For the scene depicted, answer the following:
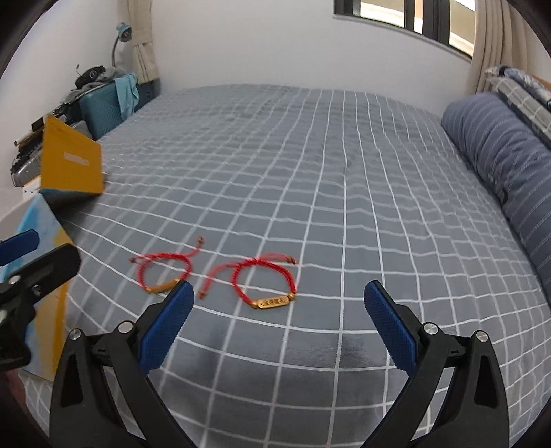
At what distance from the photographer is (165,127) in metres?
0.637

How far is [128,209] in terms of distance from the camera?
301 mm

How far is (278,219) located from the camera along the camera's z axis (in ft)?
0.971

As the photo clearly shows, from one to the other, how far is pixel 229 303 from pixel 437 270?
0.264 meters

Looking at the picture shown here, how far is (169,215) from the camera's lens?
0.293 meters

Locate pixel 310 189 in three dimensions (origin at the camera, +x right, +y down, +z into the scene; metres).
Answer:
(0.049, -0.059, 0.353)

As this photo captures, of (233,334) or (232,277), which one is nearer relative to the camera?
(233,334)

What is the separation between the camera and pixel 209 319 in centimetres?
18.0

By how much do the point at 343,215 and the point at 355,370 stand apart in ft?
0.705

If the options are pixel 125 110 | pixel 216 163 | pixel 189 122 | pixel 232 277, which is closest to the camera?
pixel 232 277

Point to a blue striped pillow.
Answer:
(499, 152)

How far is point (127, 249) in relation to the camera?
0.237 meters

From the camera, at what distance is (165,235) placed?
0.263 metres

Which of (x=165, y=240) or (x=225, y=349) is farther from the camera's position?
(x=165, y=240)

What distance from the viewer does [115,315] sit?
16.9 cm

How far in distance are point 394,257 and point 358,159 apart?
11.18 inches

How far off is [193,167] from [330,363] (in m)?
0.421

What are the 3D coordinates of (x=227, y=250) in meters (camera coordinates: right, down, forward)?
(-0.065, 0.032, 0.250)
